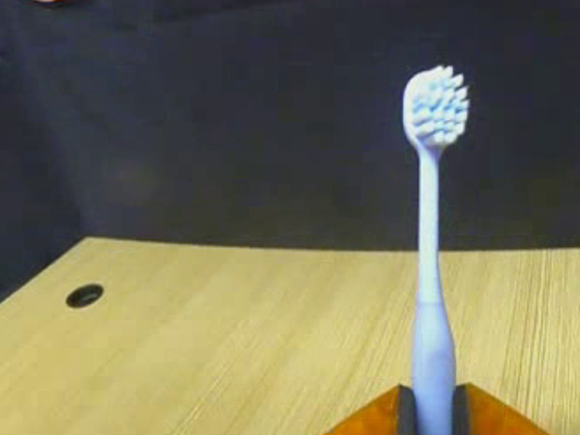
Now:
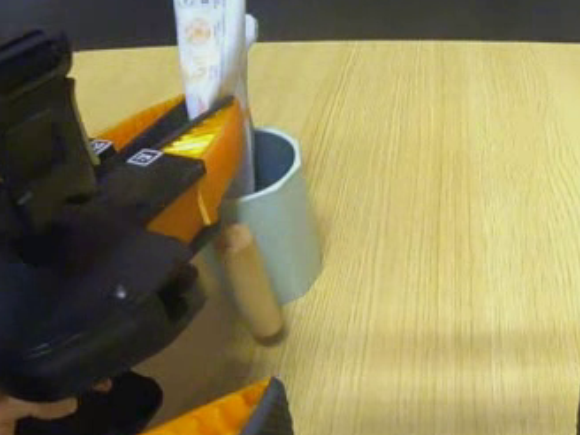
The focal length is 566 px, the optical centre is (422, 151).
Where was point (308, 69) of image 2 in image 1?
[493, 304]
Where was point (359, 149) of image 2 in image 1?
[574, 418]
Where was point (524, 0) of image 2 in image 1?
out of view
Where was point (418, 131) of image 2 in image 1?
out of view
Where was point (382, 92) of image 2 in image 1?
out of view
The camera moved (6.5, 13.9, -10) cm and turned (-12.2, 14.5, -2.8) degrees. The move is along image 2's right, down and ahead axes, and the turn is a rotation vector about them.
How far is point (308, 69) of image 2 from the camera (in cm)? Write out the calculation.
Same point in image 1: (493, 304)
Lens distortion: too large to triangulate
Depth by eye ≈ 60.8 cm
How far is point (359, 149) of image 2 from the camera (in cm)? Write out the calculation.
Same point in image 1: (574, 418)
Lens distortion: too large to triangulate
Depth by eye ≈ 48.0 cm
